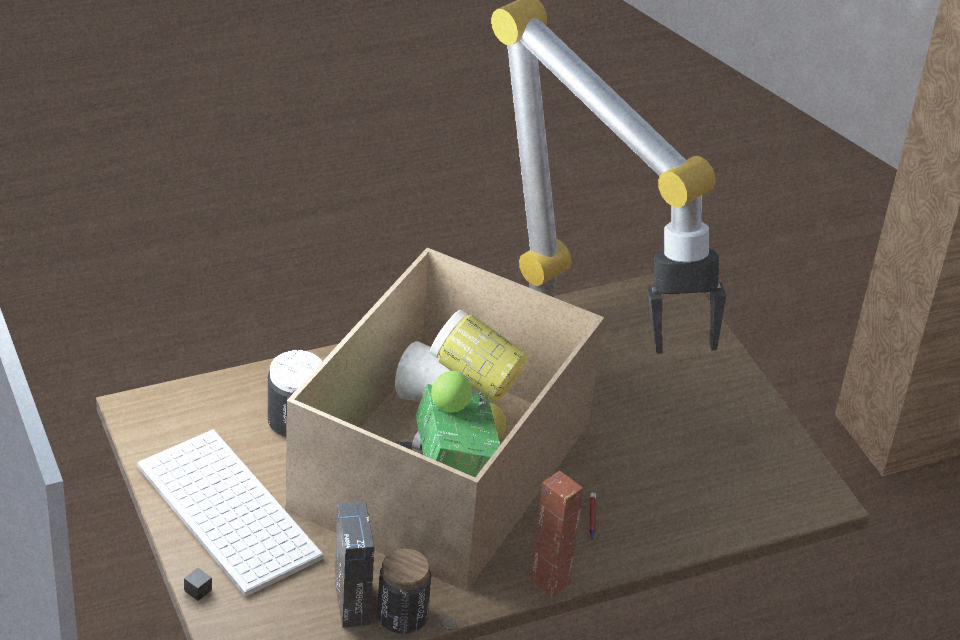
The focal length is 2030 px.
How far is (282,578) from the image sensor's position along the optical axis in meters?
2.86

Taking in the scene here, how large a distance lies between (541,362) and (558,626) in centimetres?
110.8

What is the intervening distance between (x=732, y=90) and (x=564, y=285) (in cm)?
99.5

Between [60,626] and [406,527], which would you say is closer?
[60,626]

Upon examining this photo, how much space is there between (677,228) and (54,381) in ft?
6.58

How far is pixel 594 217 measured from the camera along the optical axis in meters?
5.08

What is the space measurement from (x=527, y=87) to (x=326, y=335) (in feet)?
5.72

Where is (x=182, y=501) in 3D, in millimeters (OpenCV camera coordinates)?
(-430, 262, 2937)

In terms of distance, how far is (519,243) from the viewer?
4979 mm

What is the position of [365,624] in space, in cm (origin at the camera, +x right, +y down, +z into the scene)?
(-15.8, 42.1, 280.6)

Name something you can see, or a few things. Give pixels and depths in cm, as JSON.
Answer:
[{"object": "jar", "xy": [404, 591], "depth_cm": 274.3}]

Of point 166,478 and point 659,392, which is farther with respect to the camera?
point 659,392

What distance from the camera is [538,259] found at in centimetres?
316.3

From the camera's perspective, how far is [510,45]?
3.00 metres

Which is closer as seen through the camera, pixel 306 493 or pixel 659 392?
pixel 306 493

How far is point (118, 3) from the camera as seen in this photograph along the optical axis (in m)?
5.66

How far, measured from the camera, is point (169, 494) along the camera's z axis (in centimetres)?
295.0

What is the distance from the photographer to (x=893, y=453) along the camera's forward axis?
4409 mm
